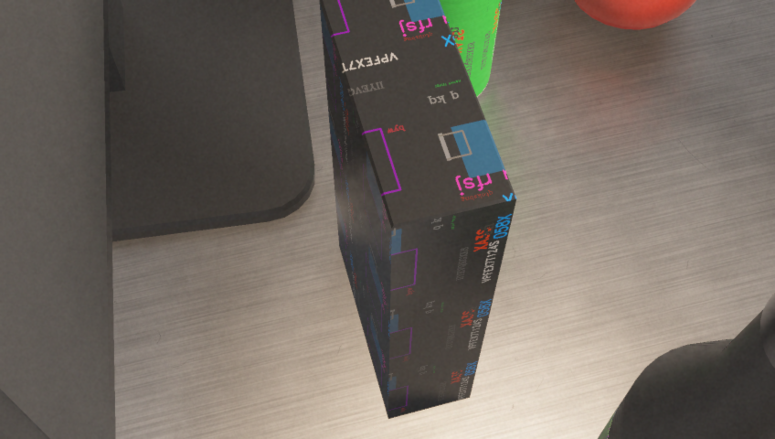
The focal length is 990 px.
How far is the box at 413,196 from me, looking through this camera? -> Maybe 11.3 inches.
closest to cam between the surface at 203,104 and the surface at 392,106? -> The nearer one is the surface at 392,106.
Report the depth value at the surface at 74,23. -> Approximately 14.1 inches.
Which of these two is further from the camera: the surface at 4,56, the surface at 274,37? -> That's the surface at 274,37.
